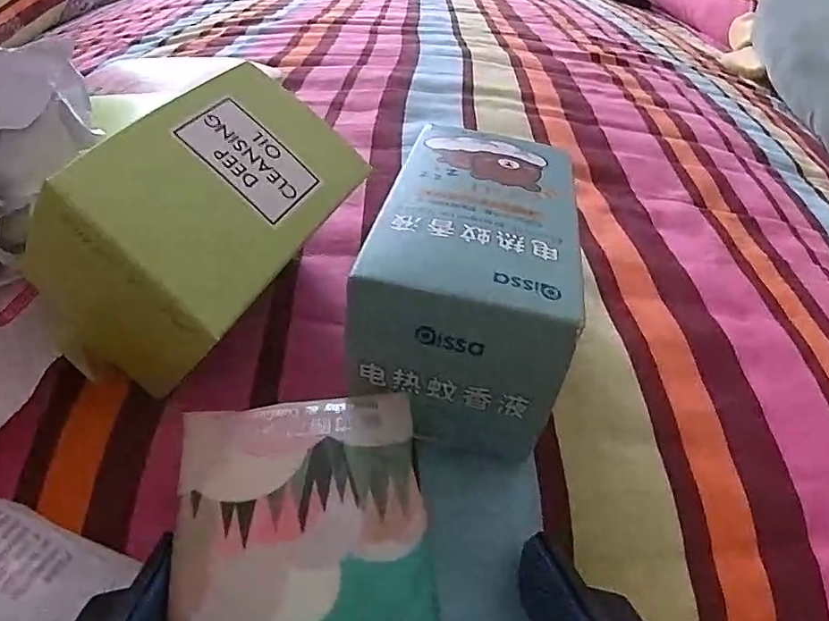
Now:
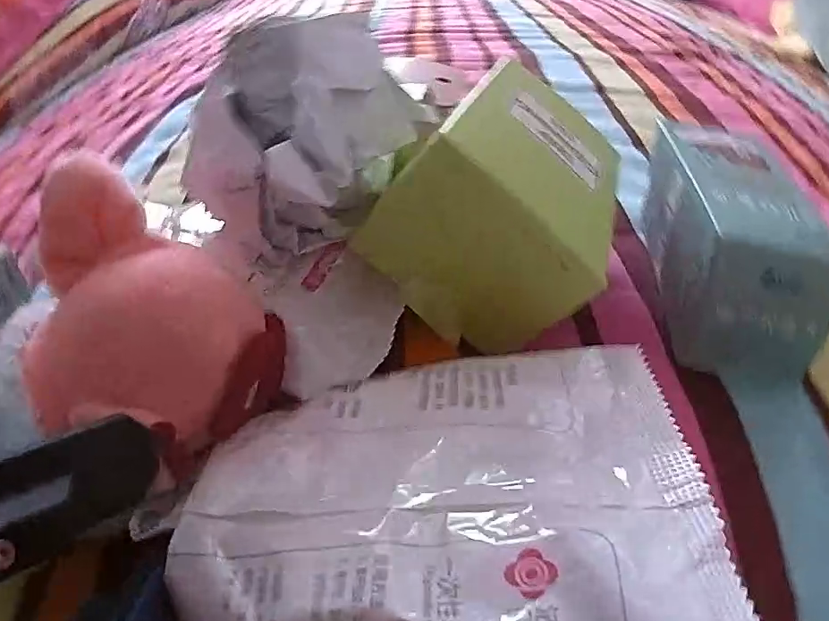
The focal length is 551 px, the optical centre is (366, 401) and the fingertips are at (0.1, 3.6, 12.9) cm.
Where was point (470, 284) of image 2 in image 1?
[117, 329]
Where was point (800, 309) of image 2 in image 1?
[485, 372]
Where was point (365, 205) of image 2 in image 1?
[23, 246]
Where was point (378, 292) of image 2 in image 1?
[56, 331]
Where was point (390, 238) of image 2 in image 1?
[47, 279]
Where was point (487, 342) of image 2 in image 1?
[146, 379]
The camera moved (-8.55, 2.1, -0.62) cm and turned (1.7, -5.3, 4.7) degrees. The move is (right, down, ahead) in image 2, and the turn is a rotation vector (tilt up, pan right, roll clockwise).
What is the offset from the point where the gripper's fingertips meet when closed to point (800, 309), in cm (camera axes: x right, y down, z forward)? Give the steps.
Match in image 1: (485, 372)
Lens distortion: too large to triangulate
Depth by eye ≈ 12.1 cm
Right of the camera ≈ 12.6 cm
Down from the camera ≈ -2.7 cm
Offset = (right, down, depth) - fingertips = (12.6, -2.7, 12.1) - (0.1, 3.6, 12.9) = (12.5, -6.3, -0.8) cm
Between the fingers? no
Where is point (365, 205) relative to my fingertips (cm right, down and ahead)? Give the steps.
Match in image 1: (23, 246)
Lens distortion: too large to triangulate
Depth by eye ≈ 14.2 cm
Right of the camera ≈ 0.0 cm
Down from the camera ≈ -5.3 cm
Offset = (right, down, depth) - fingertips = (0.0, -5.3, 14.2) - (0.1, 3.6, 12.9) = (-0.1, -8.9, 1.3) cm
Between the fingers? no
